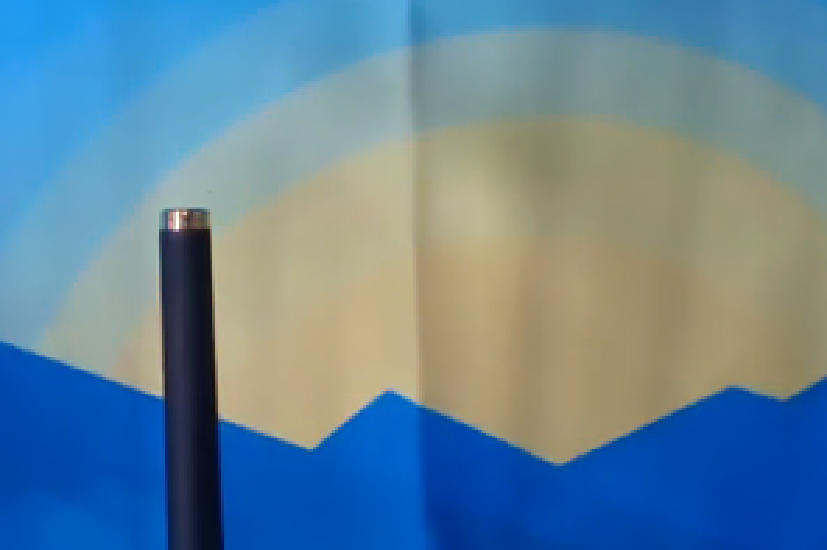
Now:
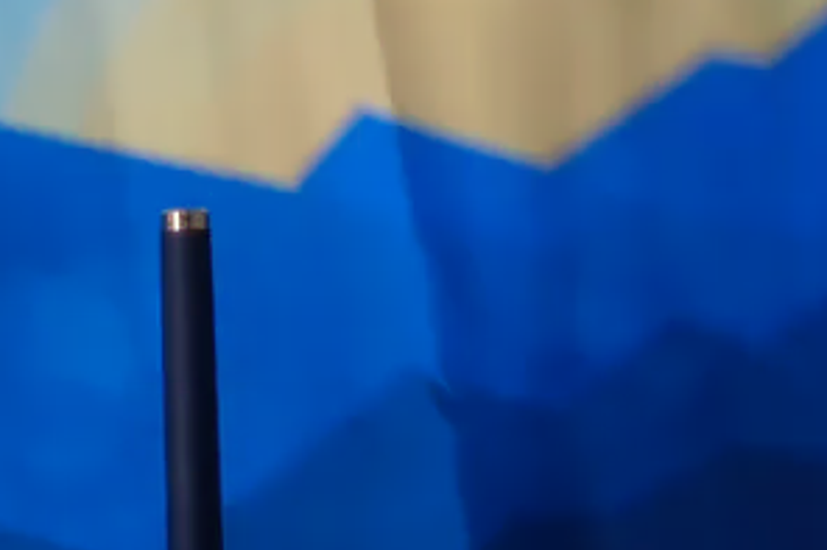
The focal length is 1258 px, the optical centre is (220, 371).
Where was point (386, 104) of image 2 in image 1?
[415, 394]
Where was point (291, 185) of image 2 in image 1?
[310, 448]
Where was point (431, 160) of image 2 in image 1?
[446, 445]
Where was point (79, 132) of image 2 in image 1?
[109, 372]
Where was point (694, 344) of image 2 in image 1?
out of view
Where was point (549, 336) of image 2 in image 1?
out of view
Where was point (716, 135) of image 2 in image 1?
[726, 461]
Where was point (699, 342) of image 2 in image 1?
out of view
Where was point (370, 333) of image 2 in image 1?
out of view
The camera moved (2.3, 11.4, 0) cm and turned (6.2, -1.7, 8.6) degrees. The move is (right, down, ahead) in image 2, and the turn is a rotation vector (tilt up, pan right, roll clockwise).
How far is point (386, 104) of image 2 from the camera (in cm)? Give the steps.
In image 1: (415, 394)
Lens distortion: small
With the camera's turn undone = (415, 394) rotated by (-6.2, 1.7, -8.6) degrees = (466, 498)
Disparity in y = 498 − 104 = 394 px
Pixels from centre = 498 − 371 = 127 px
Depth = (focal length × move down − pixels from centre × move ahead) / disparity = (1258 × 11.4 − 127 × 0) / 394 = (14341.2 − 0) / 394 = 14341.2 / 394 = 36.4 cm
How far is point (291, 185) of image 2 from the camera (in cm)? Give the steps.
In image 1: (310, 448)
Lens distortion: small
With the camera's turn undone = (310, 448) rotated by (-6.2, 1.7, -8.6) degrees = (370, 569)
Disparity in y = 569 − 185 = 384 px
Pixels from centre = 569 − 371 = 198 px
Depth = (focal length × move down − pixels from centre × move ahead) / disparity = (1258 × 11.4 − 198 × 0) / 384 = (14341.2 − 0) / 384 = 14341.2 / 384 = 37.3 cm
